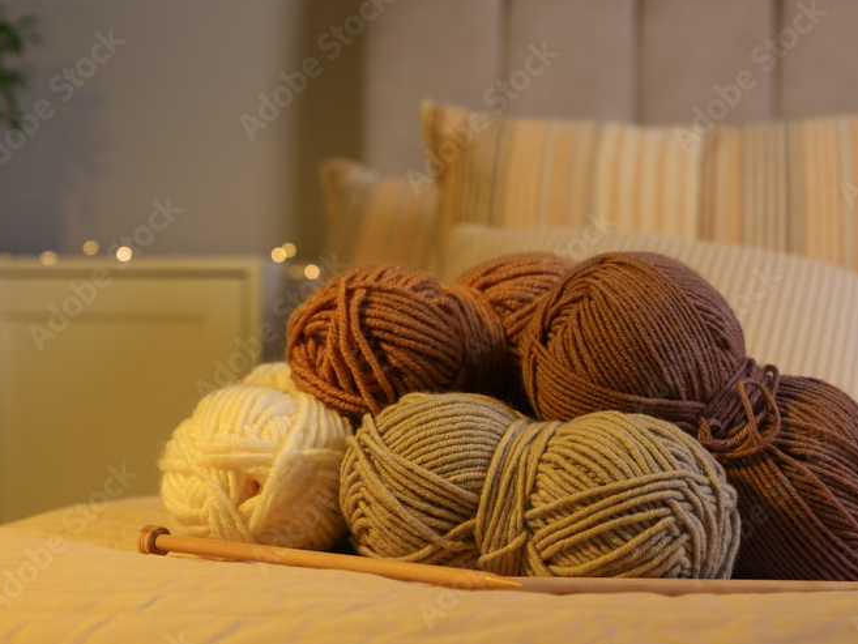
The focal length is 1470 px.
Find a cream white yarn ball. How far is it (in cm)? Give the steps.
Location: (257, 465)
Edges: (161, 485), (345, 447)
Size in pixels = √((345 - 161)² + (485 - 447)²) = 188 px
Actual size ≈ 8.6 cm
Depth = focal length × actual size / size in pixels = 1470 × 8.6 / 188 = 67.2 cm
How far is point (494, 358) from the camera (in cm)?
72.2
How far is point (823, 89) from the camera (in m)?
1.23
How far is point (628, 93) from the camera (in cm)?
126.6
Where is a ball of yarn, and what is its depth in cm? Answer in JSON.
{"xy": [728, 410], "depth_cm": 66.4}
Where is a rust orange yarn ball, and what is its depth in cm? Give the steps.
Location: (415, 332)
Edges: (287, 361), (567, 267)
Size in pixels = √((567 - 287)² + (361 - 267)²) = 295 px
Actual size ≈ 14.2 cm
Depth = focal length × actual size / size in pixels = 1470 × 14.2 / 295 = 70.8 cm
